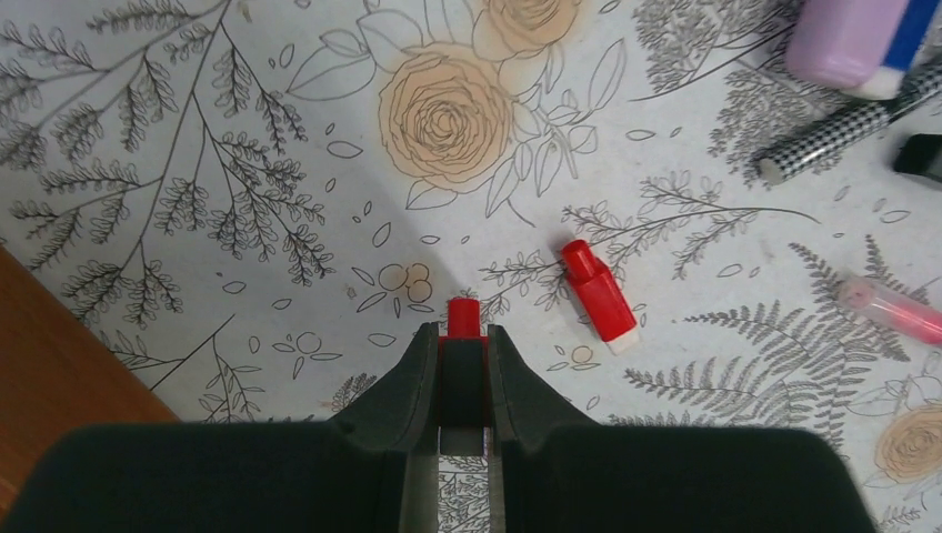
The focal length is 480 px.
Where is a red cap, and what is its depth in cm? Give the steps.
Position in the image: (590, 278)
Opposite edges: (570, 243), (623, 334)
Span in the image = √((623 − 570)² + (334 − 243)²) = 105 px
Actual span ≈ 3.4 cm
Distance = focal length × actual span ÷ span in the image = 480 × 3.4 ÷ 105 = 15.5 cm
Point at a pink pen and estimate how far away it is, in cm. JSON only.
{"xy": [864, 297], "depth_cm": 16.3}
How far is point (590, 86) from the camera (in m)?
0.140
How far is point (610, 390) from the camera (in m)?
0.177
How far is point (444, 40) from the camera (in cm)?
13.2
